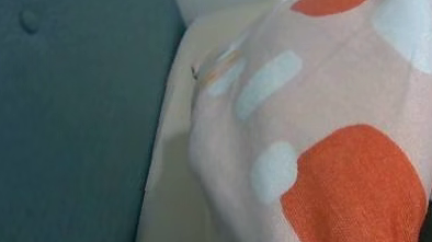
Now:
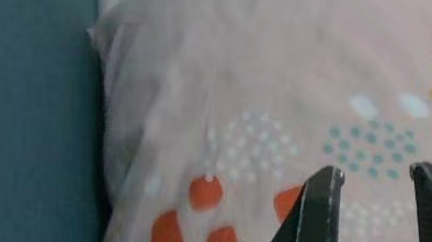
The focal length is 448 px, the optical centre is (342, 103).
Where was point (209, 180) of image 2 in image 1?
out of view
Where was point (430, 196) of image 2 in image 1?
on the gripper
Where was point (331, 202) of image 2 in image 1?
on the gripper
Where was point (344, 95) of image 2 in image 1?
out of view
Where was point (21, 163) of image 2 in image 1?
out of view
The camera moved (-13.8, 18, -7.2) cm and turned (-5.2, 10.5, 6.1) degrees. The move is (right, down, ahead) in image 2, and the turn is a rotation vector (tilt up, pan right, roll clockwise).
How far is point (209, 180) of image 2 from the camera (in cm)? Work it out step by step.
Match in image 1: out of view, so can't triangulate
Depth ~ 28.4 cm
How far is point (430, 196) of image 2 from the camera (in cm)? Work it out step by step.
Match in image 1: it moves with the camera, so can't triangulate
Depth ~ 9.6 cm
